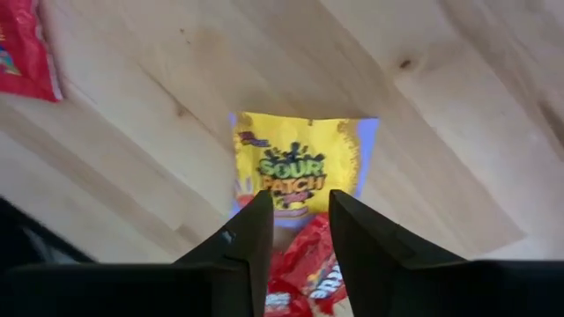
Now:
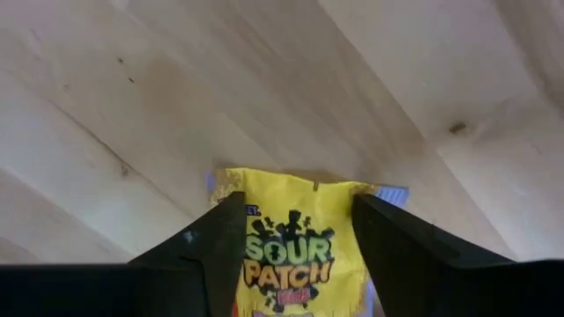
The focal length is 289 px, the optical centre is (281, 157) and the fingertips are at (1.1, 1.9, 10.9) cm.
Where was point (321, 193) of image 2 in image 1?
[315, 127]
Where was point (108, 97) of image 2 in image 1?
[173, 56]
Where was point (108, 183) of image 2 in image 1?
[170, 122]
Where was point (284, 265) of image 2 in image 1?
[288, 178]
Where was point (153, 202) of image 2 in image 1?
[199, 135]
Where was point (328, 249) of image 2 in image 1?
[320, 168]
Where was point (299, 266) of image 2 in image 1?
[299, 178]
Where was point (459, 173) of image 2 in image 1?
[413, 100]
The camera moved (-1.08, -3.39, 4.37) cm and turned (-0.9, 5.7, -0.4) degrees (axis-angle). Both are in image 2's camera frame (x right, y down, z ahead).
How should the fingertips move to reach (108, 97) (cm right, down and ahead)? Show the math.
In image 1: (173, 56)
Lens distortion: small
Without the rotation = (173, 56) rotated by (0.9, -5.7, 0.4) degrees = (139, 45)
Shift in y = 45 - 97 = -52 px
Pixels from centre = 45 - 157 = -112 px
Depth = (focal length × move down - pixels from centre × move ahead) / shift = (289 × (-3.39) - (-112) × 4.37) / (-52) = (-979.71 - (-489.44)) / (-52) = -490.27 / (-52) = 9.4 cm
Right of the camera = (x - centre x) × depth / focal length = (108 - 281) × 9.4 / 289 = -5.6 cm
Down from the camera = (y - centre y) × depth / focal length = (97 - 157) × 9.4 / 289 = -2.0 cm
Offset = (right, down, depth) - fingertips = (-5.6, -2.0, 9.4) - (1.1, 1.9, 10.9) = (-6.7, -3.9, -1.5) cm
Between the fingers? no
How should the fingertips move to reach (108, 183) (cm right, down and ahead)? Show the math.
In image 1: (170, 122)
Lens distortion: small
Without the rotation = (170, 122) rotated by (0.9, -5.7, 0.4) degrees = (136, 115)
Shift in y = 115 - 183 = -68 px
Pixels from centre = 115 - 157 = -42 px
Depth = (focal length × move down - pixels from centre × move ahead) / shift = (289 × (-3.39) - (-42) × 4.37) / (-68) = (-979.71 - (-183.54)) / (-68) = -796.17 / (-68) = 11.7 cm
Right of the camera = (x - centre x) × depth / focal length = (108 - 281) × 11.7 / 289 = -7.0 cm
Down from the camera = (y - centre y) × depth / focal length = (183 - 157) × 11.7 / 289 = 1.1 cm
Offset = (right, down, depth) - fingertips = (-7.0, 1.1, 11.7) - (1.1, 1.9, 10.9) = (-8.1, -0.8, 0.8) cm
Between the fingers? no
